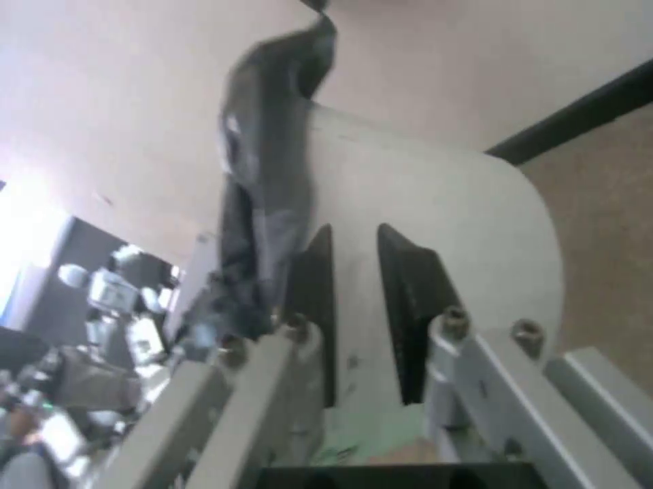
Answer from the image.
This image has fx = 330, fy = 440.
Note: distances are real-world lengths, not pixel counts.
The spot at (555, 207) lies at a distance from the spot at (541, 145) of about 4 inches.
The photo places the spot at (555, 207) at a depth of 22 inches.
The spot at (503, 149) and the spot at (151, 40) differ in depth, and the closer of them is the spot at (151, 40).
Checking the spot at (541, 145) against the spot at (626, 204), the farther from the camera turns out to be the spot at (541, 145).
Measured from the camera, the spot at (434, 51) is 21 inches away.
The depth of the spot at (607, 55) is 18 inches.
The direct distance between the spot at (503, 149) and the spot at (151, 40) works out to 25 inches.
